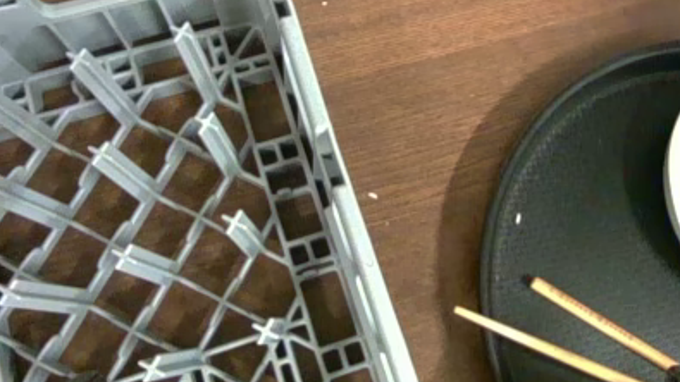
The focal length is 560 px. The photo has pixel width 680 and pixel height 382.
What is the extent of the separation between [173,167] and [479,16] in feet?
0.798

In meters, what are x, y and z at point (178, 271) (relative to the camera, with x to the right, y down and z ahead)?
(-0.098, 0.049, 0.349)

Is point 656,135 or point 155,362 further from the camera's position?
point 656,135

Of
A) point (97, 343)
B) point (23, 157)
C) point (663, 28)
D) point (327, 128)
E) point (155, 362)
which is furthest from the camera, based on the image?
point (663, 28)

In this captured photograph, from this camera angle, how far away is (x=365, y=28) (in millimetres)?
408

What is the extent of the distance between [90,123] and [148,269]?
4.62 inches

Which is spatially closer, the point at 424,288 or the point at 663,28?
the point at 424,288

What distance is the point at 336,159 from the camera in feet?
0.903

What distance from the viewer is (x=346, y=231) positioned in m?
0.267

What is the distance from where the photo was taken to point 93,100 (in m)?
0.376

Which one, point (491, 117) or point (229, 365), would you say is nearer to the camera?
point (229, 365)

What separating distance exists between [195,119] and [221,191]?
0.050 m

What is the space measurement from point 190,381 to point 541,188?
254 mm

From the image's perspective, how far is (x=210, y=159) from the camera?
0.373 metres

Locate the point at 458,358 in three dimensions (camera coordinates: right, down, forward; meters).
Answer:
(0.076, 0.107, 0.347)

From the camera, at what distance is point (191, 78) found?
0.378 m

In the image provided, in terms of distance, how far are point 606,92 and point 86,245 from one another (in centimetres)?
36.5

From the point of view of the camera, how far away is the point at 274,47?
37.9cm

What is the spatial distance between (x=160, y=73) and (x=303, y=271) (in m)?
0.165

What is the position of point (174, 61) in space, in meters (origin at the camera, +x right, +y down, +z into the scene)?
(-0.110, -0.087, 0.389)

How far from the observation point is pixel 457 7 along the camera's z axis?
16.26 inches

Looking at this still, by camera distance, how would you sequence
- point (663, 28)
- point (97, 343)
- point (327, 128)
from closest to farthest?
1. point (327, 128)
2. point (97, 343)
3. point (663, 28)

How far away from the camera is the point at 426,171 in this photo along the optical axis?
0.380 meters
